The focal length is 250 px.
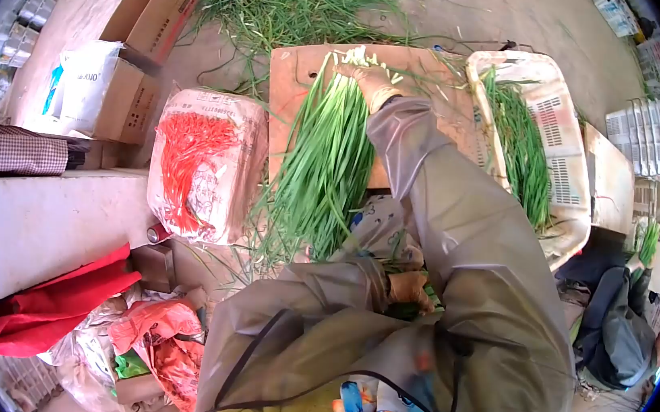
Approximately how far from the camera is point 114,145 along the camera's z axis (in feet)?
2.557

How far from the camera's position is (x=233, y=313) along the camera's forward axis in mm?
299

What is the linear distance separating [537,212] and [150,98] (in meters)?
1.619

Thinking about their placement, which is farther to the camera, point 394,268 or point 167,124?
point 167,124

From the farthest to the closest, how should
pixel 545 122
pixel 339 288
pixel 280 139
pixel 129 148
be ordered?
pixel 129 148
pixel 545 122
pixel 280 139
pixel 339 288

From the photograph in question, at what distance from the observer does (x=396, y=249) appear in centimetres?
43.5

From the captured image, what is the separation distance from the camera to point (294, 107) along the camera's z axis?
541 mm

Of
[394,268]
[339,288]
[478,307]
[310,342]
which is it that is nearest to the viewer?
[478,307]

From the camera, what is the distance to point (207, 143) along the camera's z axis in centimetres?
63.9

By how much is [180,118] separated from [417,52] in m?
0.719

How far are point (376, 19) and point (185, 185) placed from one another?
96.0cm

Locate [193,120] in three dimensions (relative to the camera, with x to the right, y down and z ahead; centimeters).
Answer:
(-40.6, -25.4, 62.2)

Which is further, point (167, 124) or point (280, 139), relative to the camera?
point (167, 124)

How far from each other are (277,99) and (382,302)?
1.606 ft

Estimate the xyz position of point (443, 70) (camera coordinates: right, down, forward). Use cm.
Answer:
(29.5, -34.7, 51.6)

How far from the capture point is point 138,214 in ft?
2.217

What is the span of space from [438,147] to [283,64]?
1.441 feet

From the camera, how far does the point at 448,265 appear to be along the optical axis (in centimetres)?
25.0

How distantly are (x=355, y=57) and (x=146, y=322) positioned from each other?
100.0 centimetres

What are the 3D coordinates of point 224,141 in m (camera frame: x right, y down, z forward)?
(-0.307, -0.189, 0.658)

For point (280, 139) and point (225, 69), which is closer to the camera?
point (280, 139)

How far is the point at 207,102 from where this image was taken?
26.18 inches

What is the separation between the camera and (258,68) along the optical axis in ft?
2.713
